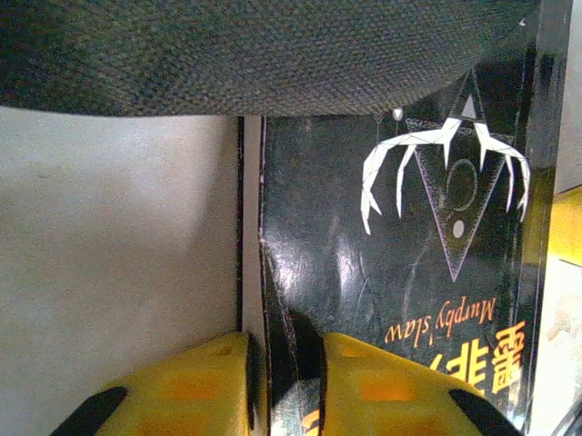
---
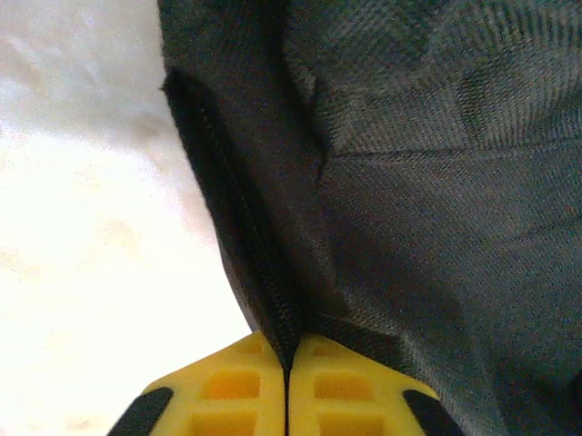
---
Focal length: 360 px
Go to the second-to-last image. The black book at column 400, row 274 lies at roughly 0.104m from the camera.
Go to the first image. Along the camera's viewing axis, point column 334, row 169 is 0.088m out.
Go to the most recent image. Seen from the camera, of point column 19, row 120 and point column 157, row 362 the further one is point column 157, row 362.
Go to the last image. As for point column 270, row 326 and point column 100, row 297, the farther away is point column 100, row 297.
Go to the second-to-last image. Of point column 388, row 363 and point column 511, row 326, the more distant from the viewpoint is point column 511, row 326.
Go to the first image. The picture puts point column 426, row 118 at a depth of 0.103m.
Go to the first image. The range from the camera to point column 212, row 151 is 0.086m.
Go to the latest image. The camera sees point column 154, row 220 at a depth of 0.188m.
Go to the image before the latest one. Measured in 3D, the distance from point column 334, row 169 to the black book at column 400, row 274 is 0.039m.
